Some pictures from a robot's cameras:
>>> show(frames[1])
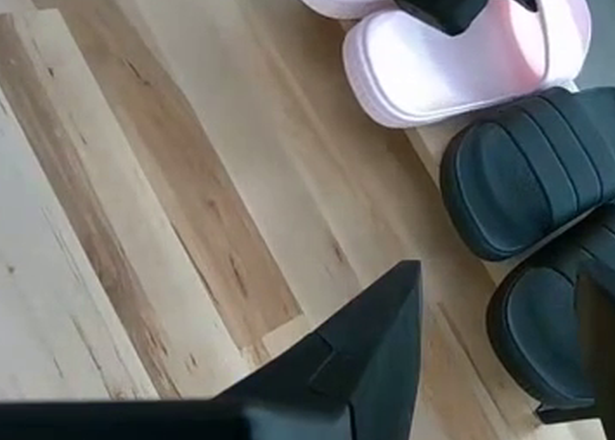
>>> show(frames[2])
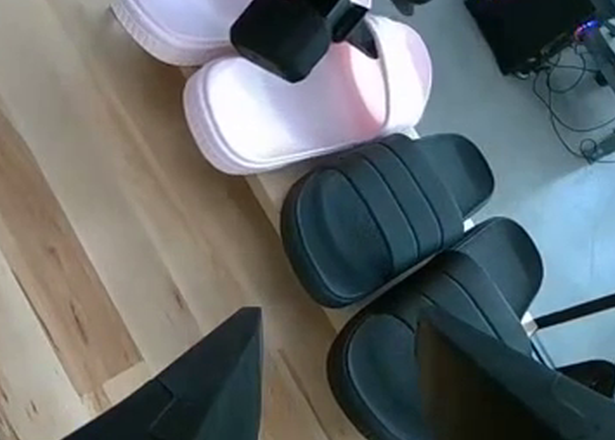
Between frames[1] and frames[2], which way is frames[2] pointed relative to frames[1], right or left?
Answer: right
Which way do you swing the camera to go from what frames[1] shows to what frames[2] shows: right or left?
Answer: right
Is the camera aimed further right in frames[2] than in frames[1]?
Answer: yes
